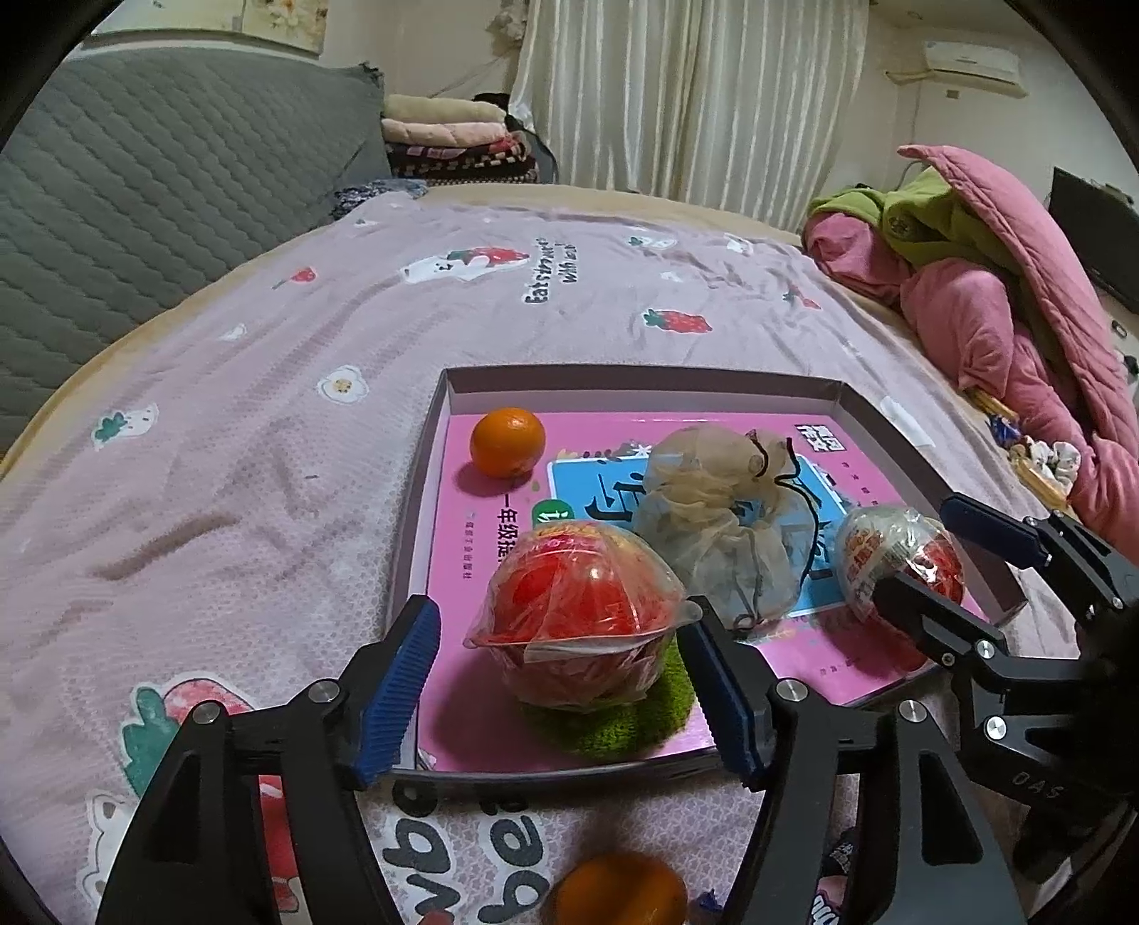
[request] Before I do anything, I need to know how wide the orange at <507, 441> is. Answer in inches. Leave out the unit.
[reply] 1.5
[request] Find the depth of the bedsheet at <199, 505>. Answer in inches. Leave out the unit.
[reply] 7.2
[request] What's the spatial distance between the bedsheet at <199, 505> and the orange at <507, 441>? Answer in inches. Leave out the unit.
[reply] 7.1
